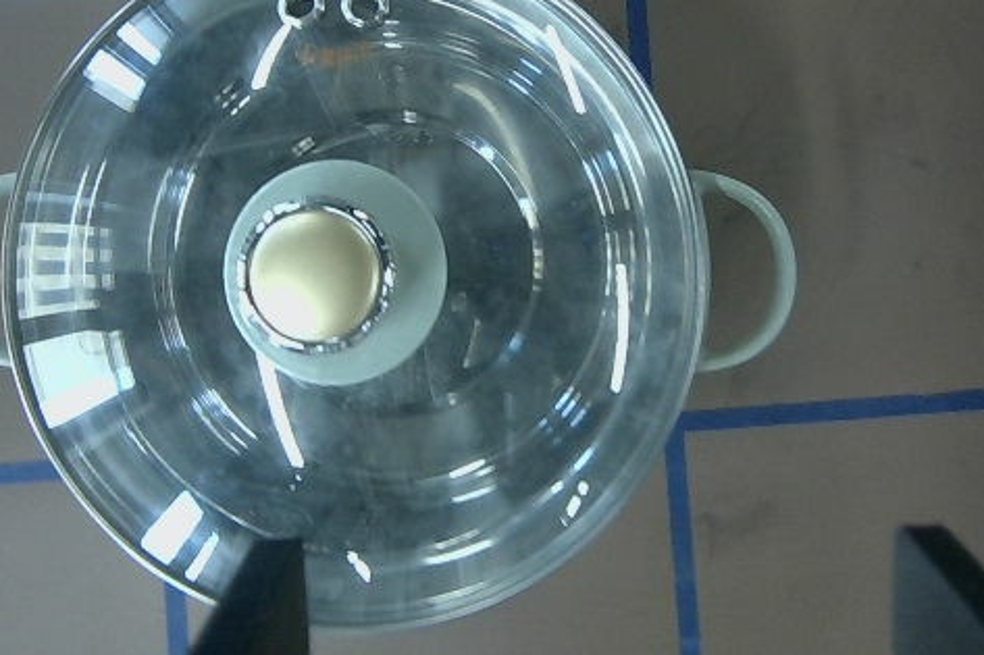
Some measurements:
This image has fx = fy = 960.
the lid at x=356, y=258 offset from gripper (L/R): Left 6 cm.
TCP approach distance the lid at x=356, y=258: 12 cm.
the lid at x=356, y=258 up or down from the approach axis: Up.
